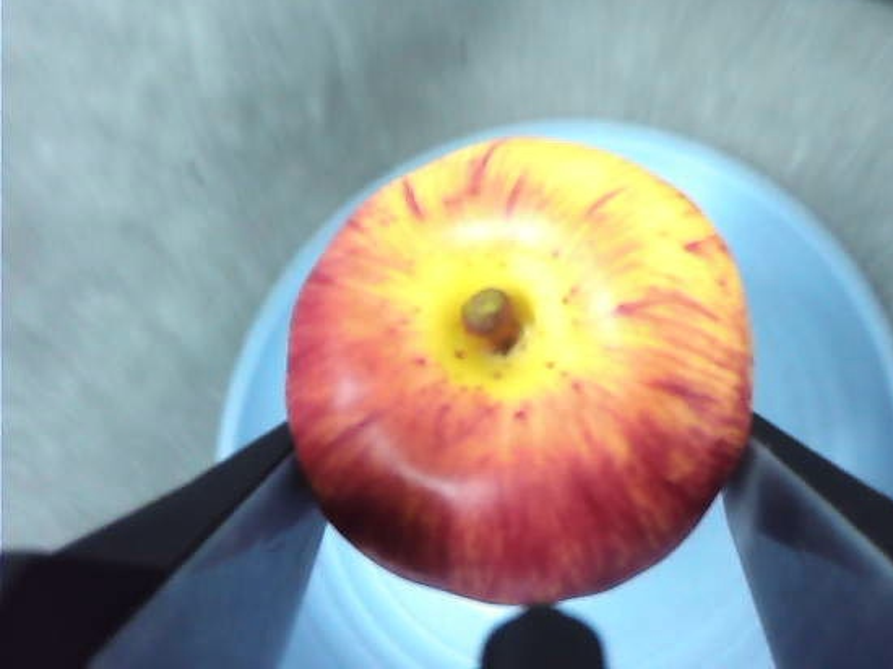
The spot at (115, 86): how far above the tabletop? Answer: around 0.0 in
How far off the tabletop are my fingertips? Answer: around 4.0 in
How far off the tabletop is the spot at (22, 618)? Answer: around 7.3 in
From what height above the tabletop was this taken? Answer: around 9.2 in
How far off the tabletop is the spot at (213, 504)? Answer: around 6.3 in
